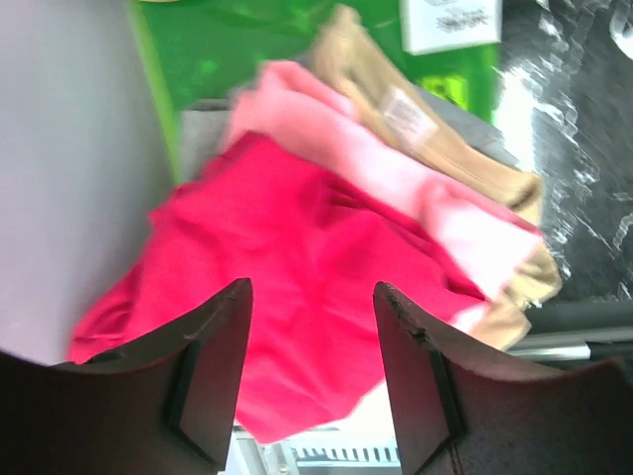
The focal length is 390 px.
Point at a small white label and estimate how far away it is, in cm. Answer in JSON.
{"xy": [406, 118], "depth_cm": 21.4}
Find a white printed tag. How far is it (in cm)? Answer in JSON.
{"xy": [436, 25], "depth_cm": 23.8}
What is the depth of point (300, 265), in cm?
22.5
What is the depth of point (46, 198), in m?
0.23
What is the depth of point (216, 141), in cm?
25.9
